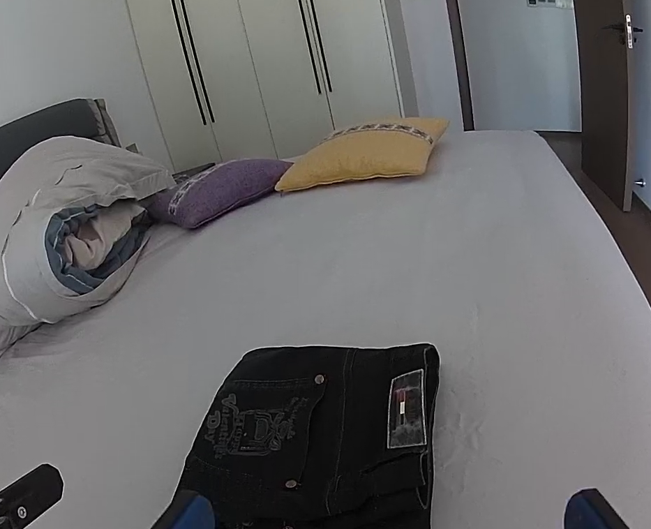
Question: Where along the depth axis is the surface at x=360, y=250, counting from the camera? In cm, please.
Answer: ~79.8 cm

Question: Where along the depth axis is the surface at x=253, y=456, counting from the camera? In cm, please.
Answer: ~40.2 cm

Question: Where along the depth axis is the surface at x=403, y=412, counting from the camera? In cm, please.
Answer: ~39.4 cm

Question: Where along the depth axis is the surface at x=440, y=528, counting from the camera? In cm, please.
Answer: ~30.7 cm

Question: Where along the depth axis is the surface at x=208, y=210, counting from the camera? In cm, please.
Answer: ~114.8 cm

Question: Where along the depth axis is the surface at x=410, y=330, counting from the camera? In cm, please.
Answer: ~55.8 cm

